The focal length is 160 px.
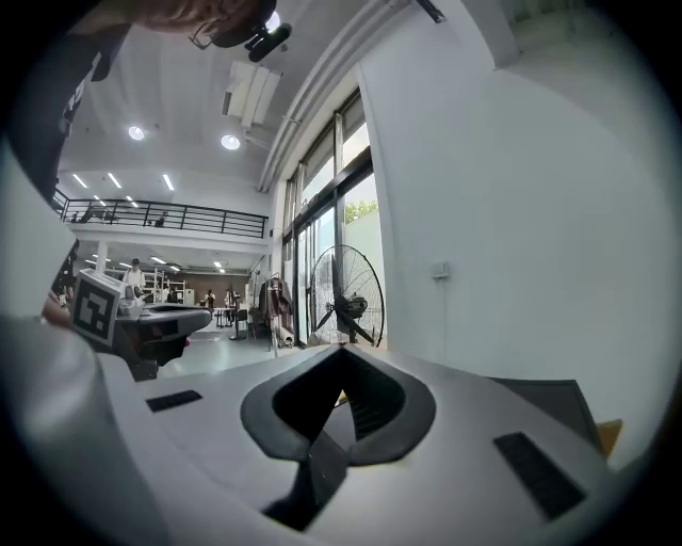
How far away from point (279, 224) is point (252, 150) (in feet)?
8.047

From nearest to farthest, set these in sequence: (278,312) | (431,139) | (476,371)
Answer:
(476,371), (431,139), (278,312)

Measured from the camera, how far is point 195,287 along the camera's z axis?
3.746 metres

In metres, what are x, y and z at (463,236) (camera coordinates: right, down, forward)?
(0.601, -0.154, 0.709)

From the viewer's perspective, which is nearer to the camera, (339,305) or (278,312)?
(339,305)

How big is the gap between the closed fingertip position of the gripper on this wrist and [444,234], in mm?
907

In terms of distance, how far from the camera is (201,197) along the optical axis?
11.853ft

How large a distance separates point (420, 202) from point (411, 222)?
13.7 centimetres

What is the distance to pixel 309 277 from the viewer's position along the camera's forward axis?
9.027 feet

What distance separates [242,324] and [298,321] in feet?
7.215

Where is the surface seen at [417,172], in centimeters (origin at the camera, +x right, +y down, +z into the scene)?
(47.2, -61.7, 91.8)

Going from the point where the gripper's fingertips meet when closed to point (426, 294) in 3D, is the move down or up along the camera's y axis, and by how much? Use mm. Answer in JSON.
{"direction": "down", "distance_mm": 109}

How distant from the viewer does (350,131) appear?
2194 mm

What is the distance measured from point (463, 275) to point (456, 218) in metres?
0.303

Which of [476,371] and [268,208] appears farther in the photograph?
[268,208]

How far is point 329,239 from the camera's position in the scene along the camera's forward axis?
7.712ft

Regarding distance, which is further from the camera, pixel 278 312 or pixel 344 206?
pixel 278 312

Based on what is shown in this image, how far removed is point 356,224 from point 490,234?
1469 millimetres

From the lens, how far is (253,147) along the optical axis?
3632mm

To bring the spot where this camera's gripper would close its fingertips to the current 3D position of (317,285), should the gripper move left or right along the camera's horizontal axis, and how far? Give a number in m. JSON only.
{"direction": "left", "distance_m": 0.441}

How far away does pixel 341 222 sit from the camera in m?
2.101

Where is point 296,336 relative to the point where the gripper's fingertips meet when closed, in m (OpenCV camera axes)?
(-1.003, 1.412, 3.043)

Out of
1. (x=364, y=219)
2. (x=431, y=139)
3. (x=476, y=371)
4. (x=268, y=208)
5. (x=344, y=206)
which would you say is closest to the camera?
(x=476, y=371)

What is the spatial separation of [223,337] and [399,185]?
4557mm

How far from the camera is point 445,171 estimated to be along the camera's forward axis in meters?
0.763

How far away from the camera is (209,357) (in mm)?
2042

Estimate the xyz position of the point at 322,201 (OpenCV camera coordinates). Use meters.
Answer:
(-0.360, -1.040, 2.445)
